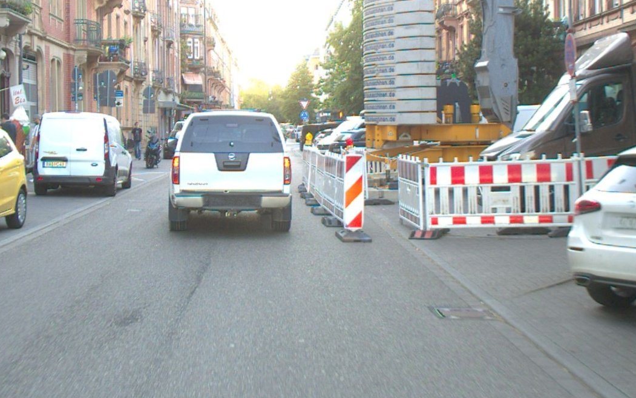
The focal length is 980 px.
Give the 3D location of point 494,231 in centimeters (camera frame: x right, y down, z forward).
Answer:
(261, 44, 1463)

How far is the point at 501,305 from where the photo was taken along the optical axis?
354 inches

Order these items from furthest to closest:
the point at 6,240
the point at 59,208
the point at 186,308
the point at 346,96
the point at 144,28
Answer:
the point at 346,96 → the point at 144,28 → the point at 59,208 → the point at 6,240 → the point at 186,308

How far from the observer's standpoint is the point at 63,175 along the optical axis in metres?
21.2

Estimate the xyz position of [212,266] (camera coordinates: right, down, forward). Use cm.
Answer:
(-121, 74, 1127)

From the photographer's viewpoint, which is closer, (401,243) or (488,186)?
(401,243)

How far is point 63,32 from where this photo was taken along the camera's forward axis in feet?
119

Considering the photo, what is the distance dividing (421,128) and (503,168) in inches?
367

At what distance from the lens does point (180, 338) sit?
7.38 meters

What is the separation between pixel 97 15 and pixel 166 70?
27762mm

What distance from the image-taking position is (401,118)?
22.6 meters

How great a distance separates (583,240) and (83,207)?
12646mm

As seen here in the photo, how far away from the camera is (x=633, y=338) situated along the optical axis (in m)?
7.41

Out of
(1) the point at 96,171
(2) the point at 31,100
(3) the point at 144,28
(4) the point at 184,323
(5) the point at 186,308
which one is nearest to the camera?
(4) the point at 184,323

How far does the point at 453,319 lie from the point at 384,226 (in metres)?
7.68

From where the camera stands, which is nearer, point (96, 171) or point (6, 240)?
point (6, 240)

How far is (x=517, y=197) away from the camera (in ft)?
52.0

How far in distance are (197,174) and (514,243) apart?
14.5 ft

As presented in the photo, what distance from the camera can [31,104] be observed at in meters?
32.0

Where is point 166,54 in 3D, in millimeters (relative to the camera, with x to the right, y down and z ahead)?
(-11154, -10069, 70894)

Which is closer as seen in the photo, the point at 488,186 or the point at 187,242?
the point at 187,242

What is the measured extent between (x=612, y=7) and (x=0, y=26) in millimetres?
21447

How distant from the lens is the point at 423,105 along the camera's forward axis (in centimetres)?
2215
